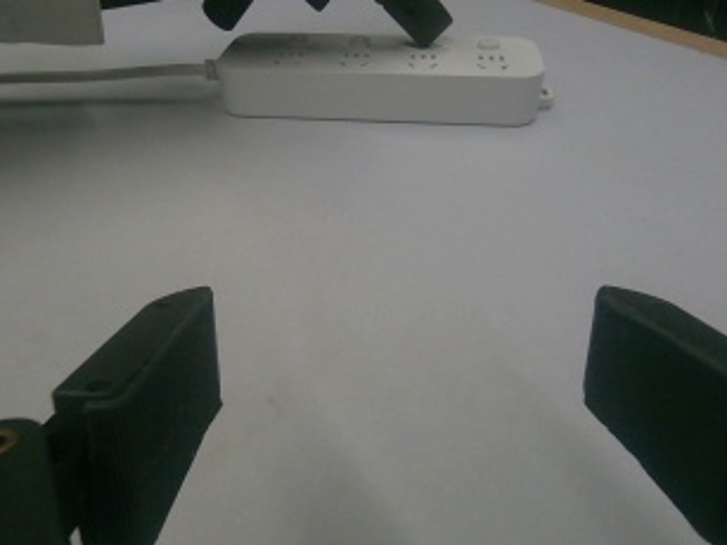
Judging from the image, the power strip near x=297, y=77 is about 19.3 centimetres long.
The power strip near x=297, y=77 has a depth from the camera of 31.1 centimetres.
